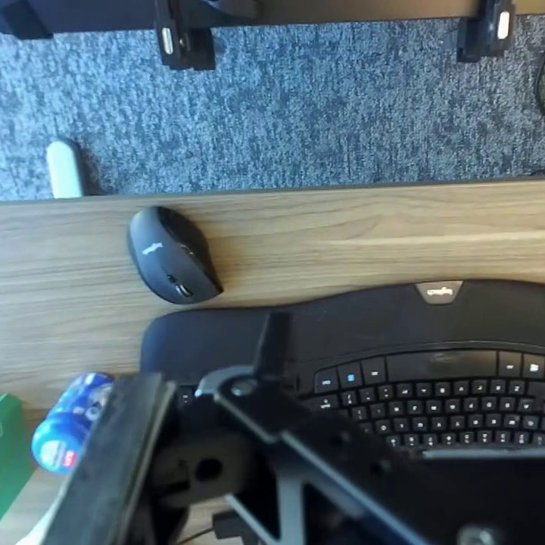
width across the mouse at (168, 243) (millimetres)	68
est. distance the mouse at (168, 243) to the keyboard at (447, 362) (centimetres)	28.8
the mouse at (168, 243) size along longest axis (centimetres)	9.6
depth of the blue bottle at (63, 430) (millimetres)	505
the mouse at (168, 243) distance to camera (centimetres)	50.4
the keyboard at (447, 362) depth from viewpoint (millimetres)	545
